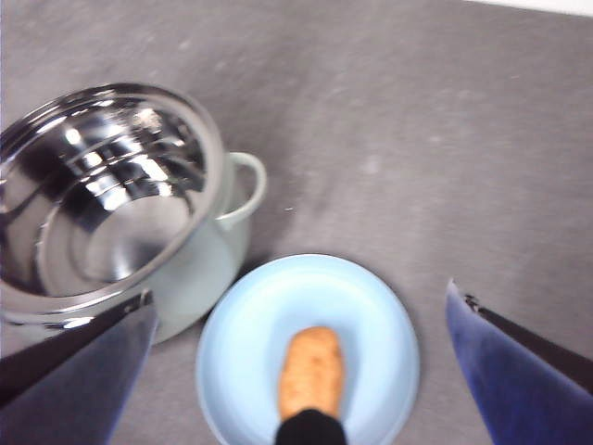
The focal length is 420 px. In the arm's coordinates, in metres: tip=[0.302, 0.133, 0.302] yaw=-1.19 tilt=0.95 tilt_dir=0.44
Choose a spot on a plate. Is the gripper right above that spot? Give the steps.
Plate: pixel (297, 292)
Going straight down, the gripper lands at: (321, 418)
Error right in the picture ≈ -0.024 m
Error up in the picture ≈ 0.124 m
Picture right, in the arm's axes = (cos(yaw), sin(yaw)) = (cos(-1.19), sin(-1.19)) = (0.372, -0.928)
Picture up, in the arm's axes = (-sin(yaw), cos(yaw)) = (0.928, 0.372)
Move = error right × picture right + error up × picture up = -0.024 × (0.372, -0.928) + 0.124 × (0.928, 0.372) = (0.106, 0.068) m
Target = tip + move = (0.302, 0.133) + (0.106, 0.068) = (0.408, 0.201) m
Distance to move = √(0.106² + 0.068²) = 0.126 m
Lined up (within 0.02 m)? 0.126 ≥ 0.02, so no
